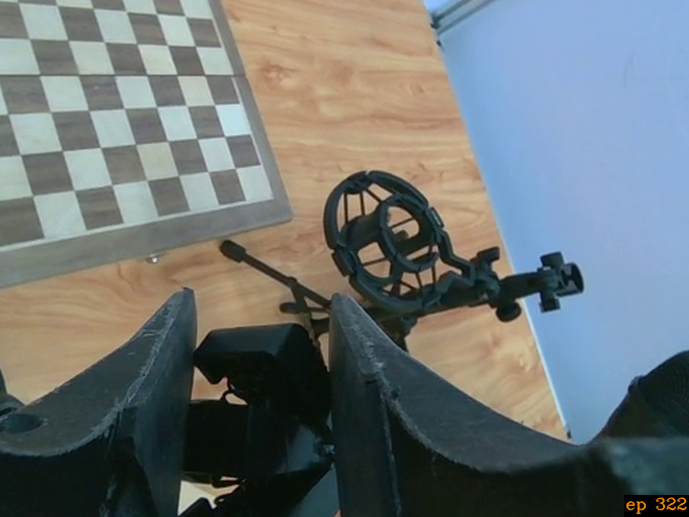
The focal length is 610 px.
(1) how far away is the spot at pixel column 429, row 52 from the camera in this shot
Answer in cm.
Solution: 88.7 cm.
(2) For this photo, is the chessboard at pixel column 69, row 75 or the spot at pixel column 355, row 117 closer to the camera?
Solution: The chessboard at pixel column 69, row 75.
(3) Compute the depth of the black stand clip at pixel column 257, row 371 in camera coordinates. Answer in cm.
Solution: 14.0 cm.
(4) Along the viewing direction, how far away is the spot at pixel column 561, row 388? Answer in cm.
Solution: 96.0 cm.
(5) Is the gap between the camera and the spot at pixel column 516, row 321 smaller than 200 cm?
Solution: Yes.
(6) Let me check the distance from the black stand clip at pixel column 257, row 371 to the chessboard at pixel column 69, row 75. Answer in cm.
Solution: 37.8 cm.
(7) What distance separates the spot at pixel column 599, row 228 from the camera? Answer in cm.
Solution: 89.4 cm.
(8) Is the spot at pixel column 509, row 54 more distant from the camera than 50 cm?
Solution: Yes.
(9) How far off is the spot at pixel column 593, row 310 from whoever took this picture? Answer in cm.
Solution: 91.6 cm.
